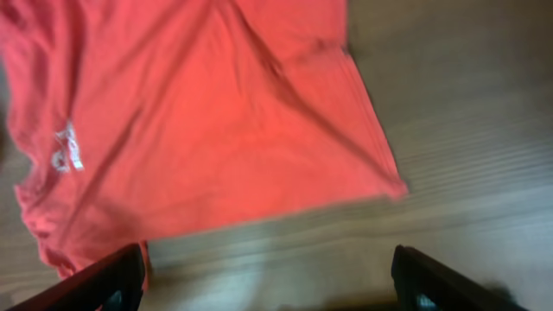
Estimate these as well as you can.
Input: Side offset from my fingertips to the red cloth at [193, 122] in meters? Round it.
Output: left 0.12
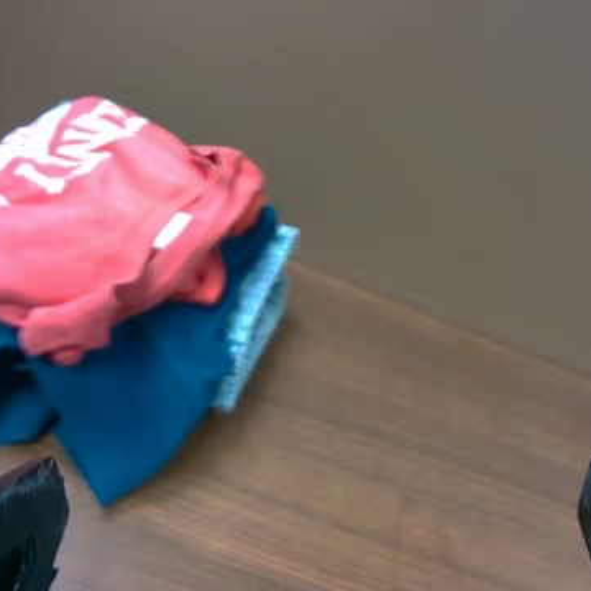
Input: Side offset from my fingertips to the red cloth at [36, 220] in meters? Round it.
Output: left 0.17
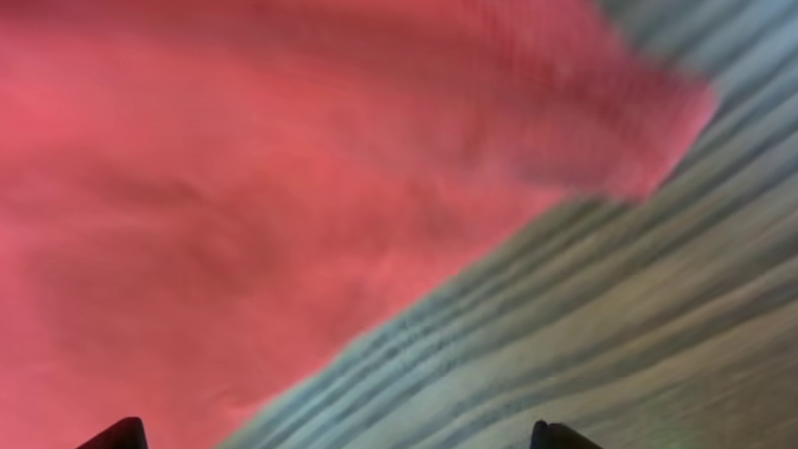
Input: Side offset from my fingertips to the red cloth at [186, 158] in meters? Round it.
Output: left 0.04
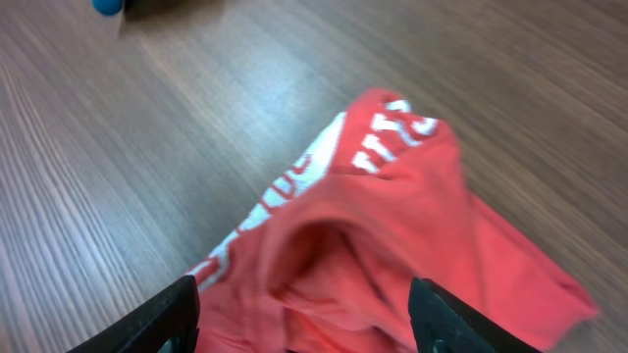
Input: Side offset from my fingertips to the red cloth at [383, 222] in meters? Round it.
Output: right 0.04
